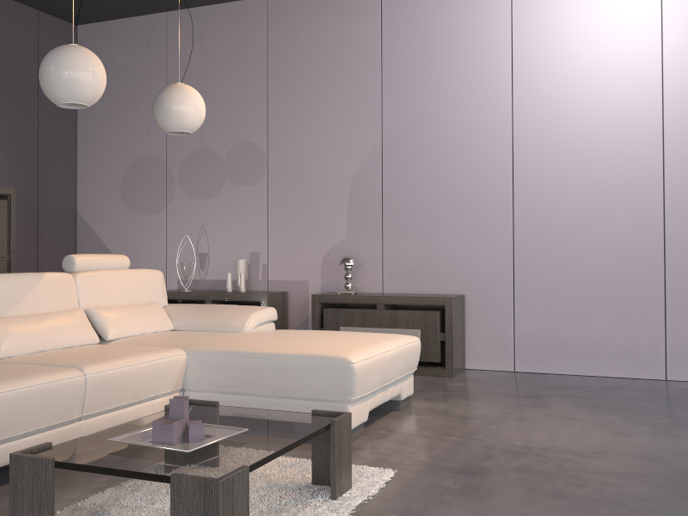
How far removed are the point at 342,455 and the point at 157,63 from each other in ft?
16.3

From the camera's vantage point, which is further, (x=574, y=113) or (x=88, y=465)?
(x=574, y=113)

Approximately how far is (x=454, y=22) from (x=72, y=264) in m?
3.32

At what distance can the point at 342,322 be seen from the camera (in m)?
5.58

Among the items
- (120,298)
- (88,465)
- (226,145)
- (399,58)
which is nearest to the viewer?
(88,465)

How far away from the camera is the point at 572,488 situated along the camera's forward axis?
110 inches

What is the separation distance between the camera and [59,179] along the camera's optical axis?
22.4 ft

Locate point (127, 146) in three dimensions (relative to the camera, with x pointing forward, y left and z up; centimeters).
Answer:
(680, 195, 100)

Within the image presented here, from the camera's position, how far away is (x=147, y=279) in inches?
179

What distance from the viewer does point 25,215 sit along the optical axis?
6.45 m

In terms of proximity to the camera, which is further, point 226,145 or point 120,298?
point 226,145

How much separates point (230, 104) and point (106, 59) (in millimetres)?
1412

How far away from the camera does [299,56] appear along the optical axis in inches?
243

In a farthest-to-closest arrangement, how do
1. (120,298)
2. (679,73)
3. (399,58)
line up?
(399,58) > (679,73) > (120,298)

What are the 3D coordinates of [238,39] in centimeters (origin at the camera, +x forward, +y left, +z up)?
(637, 89, 184)

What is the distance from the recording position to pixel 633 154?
5232 mm

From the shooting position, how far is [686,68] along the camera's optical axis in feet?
16.7

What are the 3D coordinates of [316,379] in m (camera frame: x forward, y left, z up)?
(3.47, 0.12, -0.55)

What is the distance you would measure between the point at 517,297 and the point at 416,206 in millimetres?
1006

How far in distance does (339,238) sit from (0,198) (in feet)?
8.68

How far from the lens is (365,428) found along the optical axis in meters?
3.74

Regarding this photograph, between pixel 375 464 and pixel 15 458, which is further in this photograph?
pixel 375 464

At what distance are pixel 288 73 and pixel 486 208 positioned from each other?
77.9 inches
